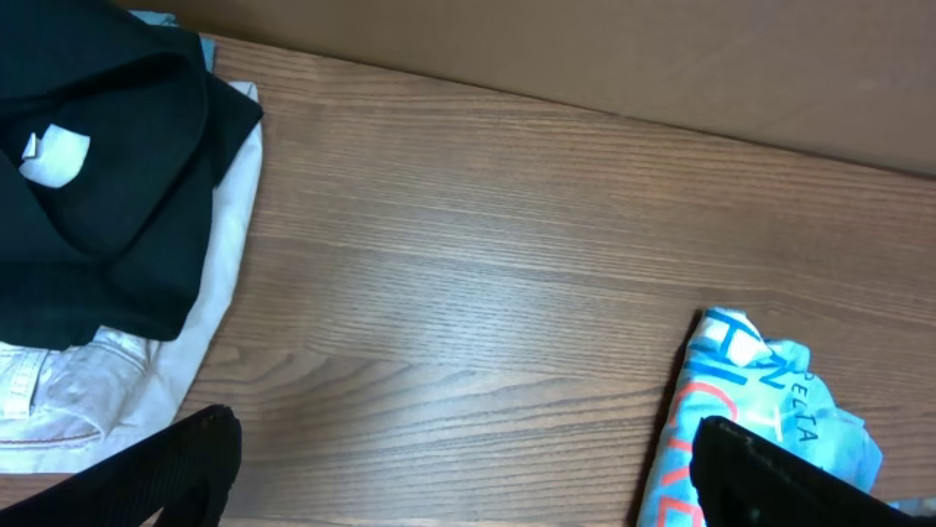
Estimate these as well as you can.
(1) Left/right offset of the black garment at (104, 161) with respect to the end effector? (in meters) Round it. Positive means right.
Solution: -0.19
(2) Self-check: in my camera frame, up or down to aim at the black garment at (104, 161)?
Solution: up
